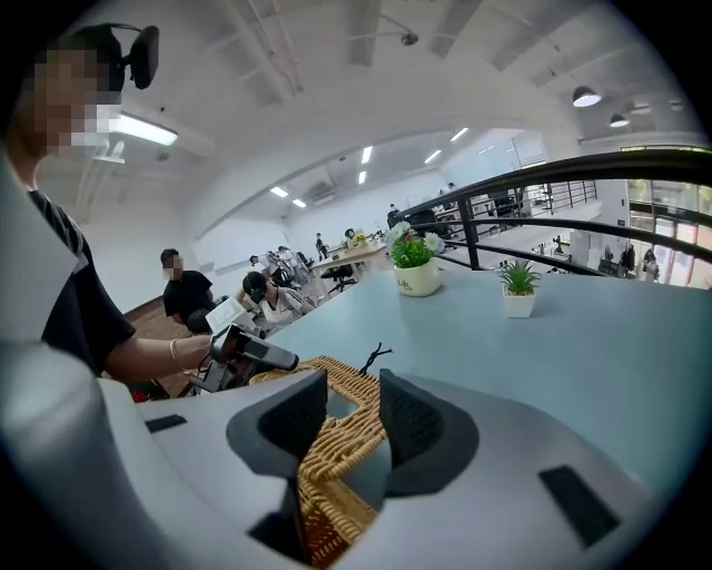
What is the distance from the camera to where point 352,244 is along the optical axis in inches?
93.27

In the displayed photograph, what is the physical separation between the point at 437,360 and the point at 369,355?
121 mm

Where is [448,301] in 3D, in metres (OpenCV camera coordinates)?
(0.211, 0.029, 0.347)

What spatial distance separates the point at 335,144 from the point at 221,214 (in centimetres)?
212.4

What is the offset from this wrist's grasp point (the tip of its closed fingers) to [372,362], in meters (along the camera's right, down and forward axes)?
(0.037, 0.076, 0.171)

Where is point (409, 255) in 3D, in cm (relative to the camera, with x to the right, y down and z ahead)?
(13.6, -8.0, 39.7)

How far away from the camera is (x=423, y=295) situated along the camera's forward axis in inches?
15.97

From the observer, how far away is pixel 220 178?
2.040 meters

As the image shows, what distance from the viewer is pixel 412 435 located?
64mm

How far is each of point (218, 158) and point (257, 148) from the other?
2.529 feet

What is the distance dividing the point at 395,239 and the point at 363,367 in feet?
0.903

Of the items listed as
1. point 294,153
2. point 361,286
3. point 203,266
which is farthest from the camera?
point 203,266

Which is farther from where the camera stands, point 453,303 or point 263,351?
point 453,303

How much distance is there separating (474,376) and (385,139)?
9.733ft

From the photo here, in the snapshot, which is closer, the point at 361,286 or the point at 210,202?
the point at 361,286

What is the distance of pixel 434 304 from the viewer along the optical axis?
0.359 m

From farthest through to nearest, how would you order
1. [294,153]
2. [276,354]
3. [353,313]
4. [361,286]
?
[294,153], [361,286], [353,313], [276,354]

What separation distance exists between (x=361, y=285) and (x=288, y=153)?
259.6cm

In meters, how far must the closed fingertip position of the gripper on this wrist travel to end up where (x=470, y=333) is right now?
0.238

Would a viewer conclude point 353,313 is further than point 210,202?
No

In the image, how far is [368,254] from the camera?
5.159 ft

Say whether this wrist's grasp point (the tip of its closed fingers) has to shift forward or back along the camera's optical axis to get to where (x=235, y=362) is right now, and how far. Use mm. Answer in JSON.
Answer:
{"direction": "forward", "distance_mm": 115}

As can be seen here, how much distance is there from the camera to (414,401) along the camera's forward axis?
0.068 meters

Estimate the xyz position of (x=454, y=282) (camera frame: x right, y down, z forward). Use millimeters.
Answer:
(265, -16, 408)

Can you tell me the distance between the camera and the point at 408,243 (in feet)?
1.276

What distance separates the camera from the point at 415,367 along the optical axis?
23.0 centimetres

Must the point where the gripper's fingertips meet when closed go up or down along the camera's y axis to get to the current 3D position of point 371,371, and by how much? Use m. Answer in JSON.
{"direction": "down", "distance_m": 0.084}
